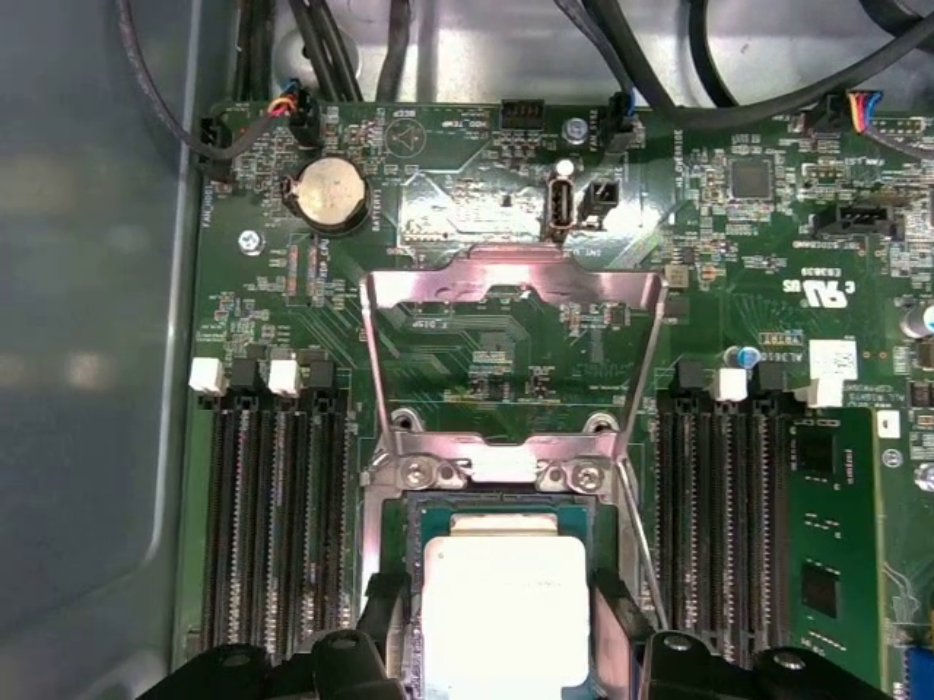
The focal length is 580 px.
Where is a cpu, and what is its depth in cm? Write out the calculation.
Location: (502, 598)
Edges: (421, 617), (588, 617)
Apparent size = 588 − 421 = 167 px
True size ≈ 4.3 cm
Distance = focal length × true size / apparent size = 580 × 4.3 / 167 = 14.9 cm
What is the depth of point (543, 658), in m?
0.146
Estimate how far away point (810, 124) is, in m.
0.167
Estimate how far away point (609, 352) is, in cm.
16.5
